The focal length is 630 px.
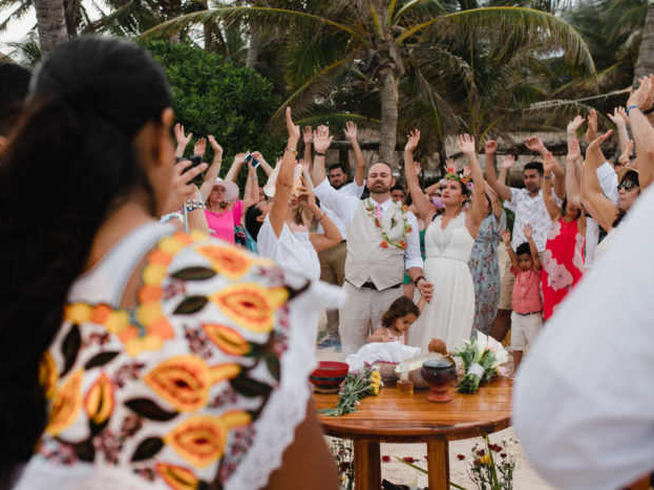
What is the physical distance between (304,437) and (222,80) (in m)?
10.5

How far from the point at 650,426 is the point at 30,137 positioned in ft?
3.32

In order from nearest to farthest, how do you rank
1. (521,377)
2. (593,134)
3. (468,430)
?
(521,377) → (468,430) → (593,134)

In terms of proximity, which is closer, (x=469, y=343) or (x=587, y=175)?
(x=469, y=343)

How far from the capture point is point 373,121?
55.4ft

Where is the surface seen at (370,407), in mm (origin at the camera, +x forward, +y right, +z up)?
(2774, 190, -720)

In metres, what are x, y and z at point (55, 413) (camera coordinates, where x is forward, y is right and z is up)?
(1.03, -0.44, -0.28)

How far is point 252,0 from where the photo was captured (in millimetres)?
12194

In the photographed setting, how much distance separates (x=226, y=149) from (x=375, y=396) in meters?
8.51

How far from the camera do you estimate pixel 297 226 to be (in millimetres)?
4984

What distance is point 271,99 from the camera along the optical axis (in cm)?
1175

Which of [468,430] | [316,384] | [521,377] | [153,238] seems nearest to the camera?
[521,377]

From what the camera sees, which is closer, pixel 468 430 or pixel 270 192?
pixel 468 430

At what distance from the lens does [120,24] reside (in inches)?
715

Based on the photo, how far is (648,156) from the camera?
3.06 metres

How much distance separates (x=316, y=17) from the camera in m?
11.0

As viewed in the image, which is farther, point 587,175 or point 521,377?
point 587,175

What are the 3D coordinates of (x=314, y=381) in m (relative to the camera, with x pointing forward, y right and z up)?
(2.93, -0.06, -0.64)

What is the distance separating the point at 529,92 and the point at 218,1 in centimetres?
1005

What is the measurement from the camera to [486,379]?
3.17 meters

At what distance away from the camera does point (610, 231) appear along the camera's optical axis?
4.10 metres

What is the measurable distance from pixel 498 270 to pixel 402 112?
385 inches

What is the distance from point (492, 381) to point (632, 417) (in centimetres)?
251
